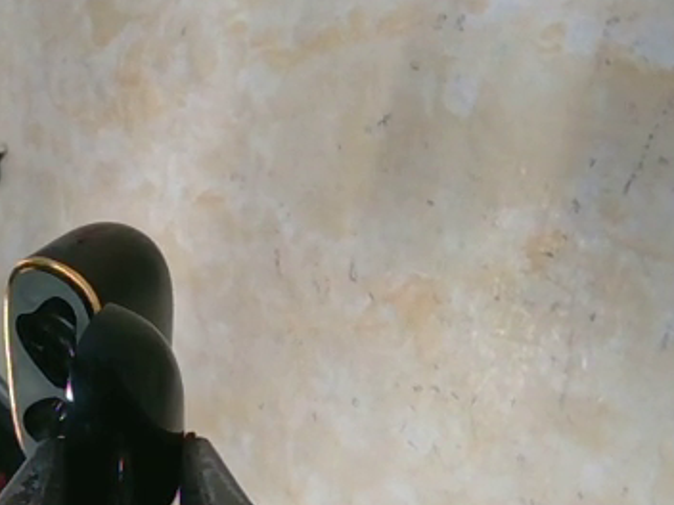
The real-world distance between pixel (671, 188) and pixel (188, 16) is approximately 21.6 centimeters.
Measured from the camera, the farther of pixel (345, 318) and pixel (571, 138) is pixel (345, 318).
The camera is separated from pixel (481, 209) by 26.7 centimeters.
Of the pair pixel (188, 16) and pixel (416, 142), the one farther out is pixel (188, 16).
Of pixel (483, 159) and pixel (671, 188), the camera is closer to pixel (671, 188).
